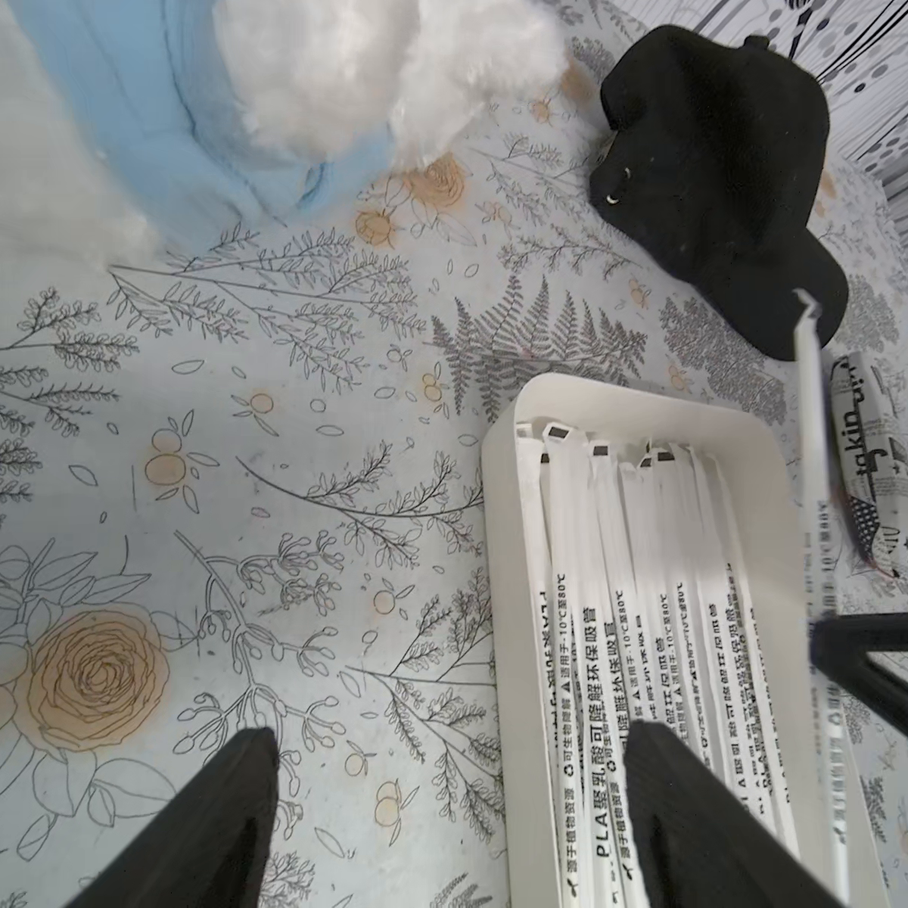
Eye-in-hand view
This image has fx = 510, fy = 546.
Question: How far ahead of the fingertips is the short printed packet, measured along the gripper's pointing direction?
Options: 100 centimeters | 51 centimeters | 13 centimeters | 26 centimeters
Answer: 26 centimeters

Question: From the wrist camera view, is the short printed packet on the gripper's left side?
Options: Yes | No
Answer: No

